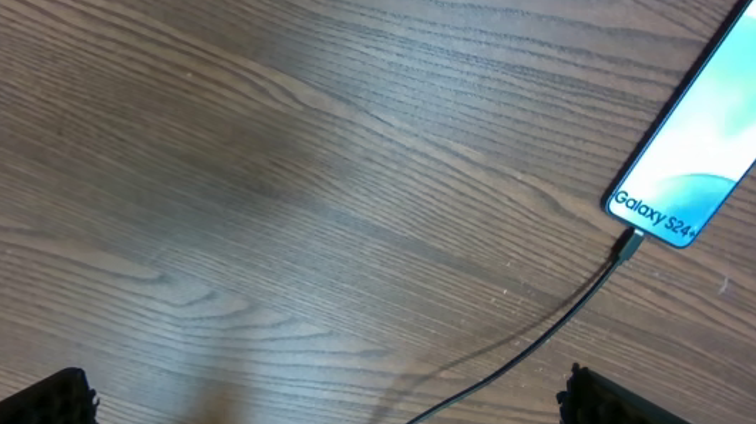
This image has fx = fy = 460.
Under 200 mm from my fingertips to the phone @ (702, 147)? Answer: no
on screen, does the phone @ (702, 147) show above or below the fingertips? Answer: above
